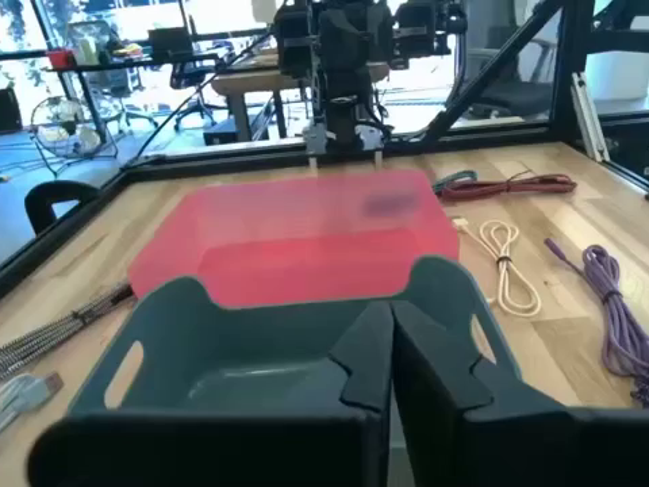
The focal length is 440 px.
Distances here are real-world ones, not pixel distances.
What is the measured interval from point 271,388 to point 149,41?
14.660ft

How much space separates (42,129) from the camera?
4.67 metres

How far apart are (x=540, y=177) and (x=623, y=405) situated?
36.4cm

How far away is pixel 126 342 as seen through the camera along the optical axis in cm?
27.0

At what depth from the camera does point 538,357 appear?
30.4 cm

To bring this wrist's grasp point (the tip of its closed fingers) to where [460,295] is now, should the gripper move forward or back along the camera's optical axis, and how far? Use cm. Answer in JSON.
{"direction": "forward", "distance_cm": 16.5}

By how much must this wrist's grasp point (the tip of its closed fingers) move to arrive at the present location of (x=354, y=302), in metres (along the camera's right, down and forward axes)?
(0.005, 0.021, 0.200)

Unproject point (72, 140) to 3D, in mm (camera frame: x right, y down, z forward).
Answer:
(-2585, -1064, 4652)

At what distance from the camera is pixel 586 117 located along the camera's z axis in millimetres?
650

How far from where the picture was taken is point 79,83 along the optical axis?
15.047 ft

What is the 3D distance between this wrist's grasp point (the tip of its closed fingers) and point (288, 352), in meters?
0.23

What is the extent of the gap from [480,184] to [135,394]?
46.5 centimetres

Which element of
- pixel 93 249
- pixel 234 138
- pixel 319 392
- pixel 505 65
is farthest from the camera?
pixel 234 138

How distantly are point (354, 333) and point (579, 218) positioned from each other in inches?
19.22

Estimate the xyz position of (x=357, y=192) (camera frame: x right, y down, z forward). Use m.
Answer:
(0.039, -0.058, 0.502)

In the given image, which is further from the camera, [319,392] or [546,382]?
[546,382]

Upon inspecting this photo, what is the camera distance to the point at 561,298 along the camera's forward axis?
1.179 ft

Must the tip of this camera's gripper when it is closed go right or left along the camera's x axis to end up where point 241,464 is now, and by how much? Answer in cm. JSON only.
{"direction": "left", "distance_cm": 2.4}

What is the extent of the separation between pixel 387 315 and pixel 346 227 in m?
0.42

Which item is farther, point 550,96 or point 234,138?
point 234,138

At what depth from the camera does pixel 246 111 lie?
2.06 m

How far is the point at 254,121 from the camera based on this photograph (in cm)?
234.6

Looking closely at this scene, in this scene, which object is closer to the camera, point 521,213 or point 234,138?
point 521,213

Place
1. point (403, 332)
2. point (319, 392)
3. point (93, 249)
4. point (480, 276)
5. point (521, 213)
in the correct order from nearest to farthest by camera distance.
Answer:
point (319, 392) < point (403, 332) < point (480, 276) < point (521, 213) < point (93, 249)

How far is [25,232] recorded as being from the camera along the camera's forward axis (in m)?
3.14

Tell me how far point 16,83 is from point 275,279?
5612 millimetres

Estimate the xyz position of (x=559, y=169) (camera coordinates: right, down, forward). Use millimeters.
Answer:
(341, -107, 615)
